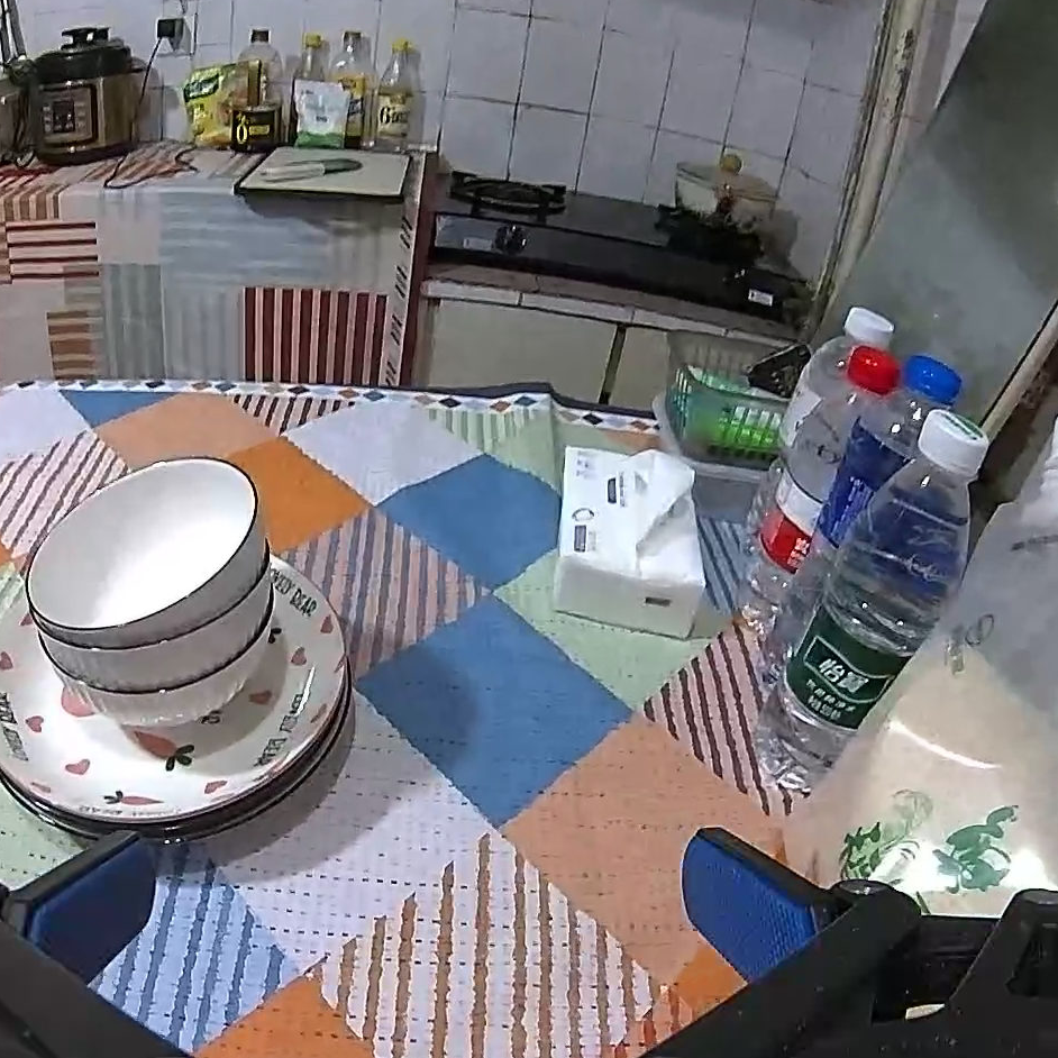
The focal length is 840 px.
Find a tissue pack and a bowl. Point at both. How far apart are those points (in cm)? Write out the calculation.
Tissue pack: pixel (630, 557), depth ≈ 50.3 cm
Bowl: pixel (188, 658), depth ≈ 35.3 cm
Gap in the image plane ≈ 23.8 cm
Depth gap = 50.3 − 35.3 = 15.0 cm
Straight-line distance = √(gap in the image plane² + depth gap²) = √(23.8² + 15.0²) = 28.1 cm
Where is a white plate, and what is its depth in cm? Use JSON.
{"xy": [100, 771], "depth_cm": 39.4}
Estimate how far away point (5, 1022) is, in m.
0.066
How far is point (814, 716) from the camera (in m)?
0.401
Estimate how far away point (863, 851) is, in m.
0.286
